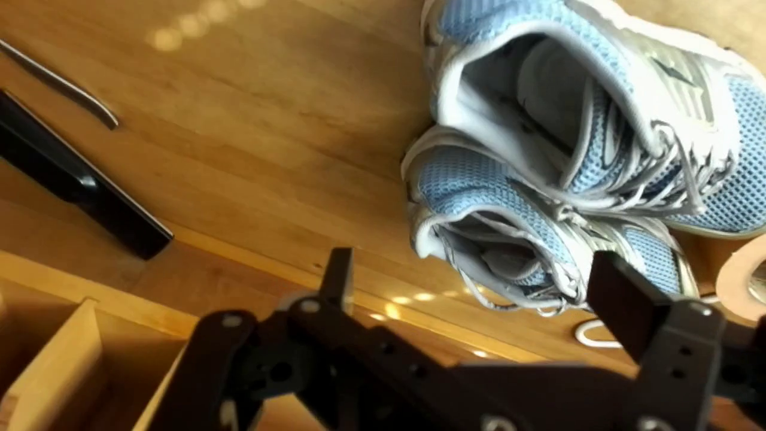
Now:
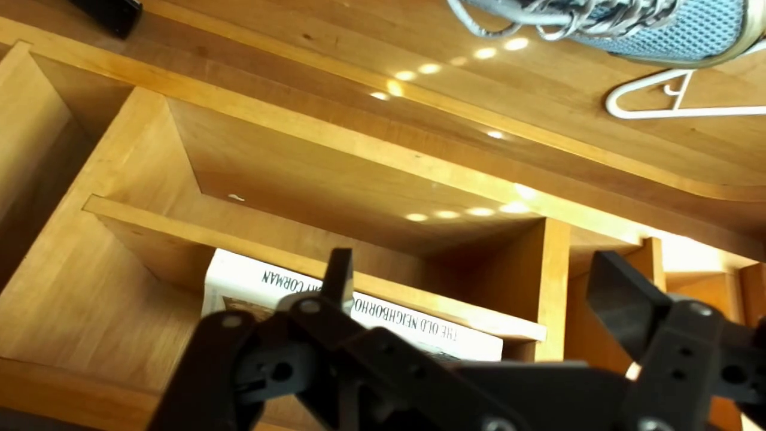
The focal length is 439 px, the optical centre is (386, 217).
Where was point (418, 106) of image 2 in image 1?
[412, 327]
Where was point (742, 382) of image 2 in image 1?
on the gripper
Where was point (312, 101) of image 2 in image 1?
hidden
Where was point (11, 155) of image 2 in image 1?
[45, 408]
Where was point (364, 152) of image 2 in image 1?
hidden
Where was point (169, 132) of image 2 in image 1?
hidden
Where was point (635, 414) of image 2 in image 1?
on the gripper
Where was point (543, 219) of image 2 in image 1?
out of view
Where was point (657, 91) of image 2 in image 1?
hidden
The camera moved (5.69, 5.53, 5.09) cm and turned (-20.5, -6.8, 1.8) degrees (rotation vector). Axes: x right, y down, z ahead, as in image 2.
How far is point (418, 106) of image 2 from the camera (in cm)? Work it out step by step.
Same point in image 1: (412, 327)
Lens distortion: small
Without the rotation = (412, 327) rotated by (20.5, 6.8, -1.8) degrees = (465, 166)
Parallax in y = 166 - 106 = 60 px
Pixels from centre = 166 - 217 = -51 px
Depth = (focal length · move down - pixels from centre · move ahead) / parallax = (439 · 5.53 - (-51) · 5.09) / 60 = (2427.67 - (-259.59)) / 60 = 2687.26 / 60 = 44.8 cm
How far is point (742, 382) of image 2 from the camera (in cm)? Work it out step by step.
Same point in image 1: it moves with the camera, so can't triangulate
Depth ≈ 11.3 cm
